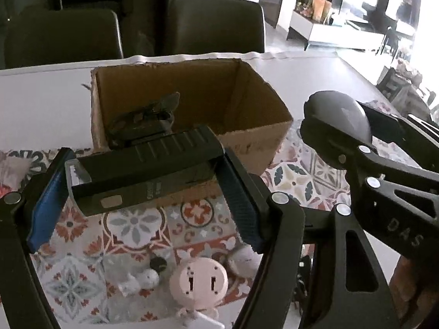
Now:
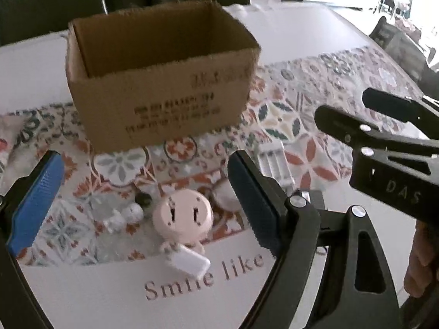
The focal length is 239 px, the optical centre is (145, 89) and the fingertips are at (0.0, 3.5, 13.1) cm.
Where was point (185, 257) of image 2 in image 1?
[201, 323]
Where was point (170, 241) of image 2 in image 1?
[187, 307]
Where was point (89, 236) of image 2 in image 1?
[100, 296]
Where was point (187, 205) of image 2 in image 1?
[205, 274]
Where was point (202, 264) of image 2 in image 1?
out of view
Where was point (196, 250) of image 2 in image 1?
[211, 316]
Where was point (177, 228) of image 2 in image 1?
[194, 296]
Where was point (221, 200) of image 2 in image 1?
[236, 266]
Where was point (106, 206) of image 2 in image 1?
[119, 268]
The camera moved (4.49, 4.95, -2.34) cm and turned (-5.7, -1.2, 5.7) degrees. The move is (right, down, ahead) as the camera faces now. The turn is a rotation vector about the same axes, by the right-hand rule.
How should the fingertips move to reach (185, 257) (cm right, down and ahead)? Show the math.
Same point in image 1: (201, 323)
Lens distortion: too large to triangulate
Depth ≈ 19.5 cm
Right of the camera ≈ 4.0 cm
Down from the camera ≈ 16.9 cm
Offset = (right, down, depth) - fingertips = (4.0, 16.9, 19.5) - (0.0, 3.5, 13.1) = (4.0, 13.4, 6.4) cm
Between the fingers? no
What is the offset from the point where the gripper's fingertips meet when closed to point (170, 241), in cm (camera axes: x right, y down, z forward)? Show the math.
Same point in image 1: (187, 307)
Lens distortion: too large to triangulate
Depth ≈ 22.3 cm
Right of the camera ≈ 2.7 cm
Down from the camera ≈ 16.6 cm
Offset = (right, down, depth) - fingertips = (2.7, 16.6, 22.3) - (0.0, 3.5, 13.1) = (2.7, 13.1, 9.2) cm
Between the fingers? no
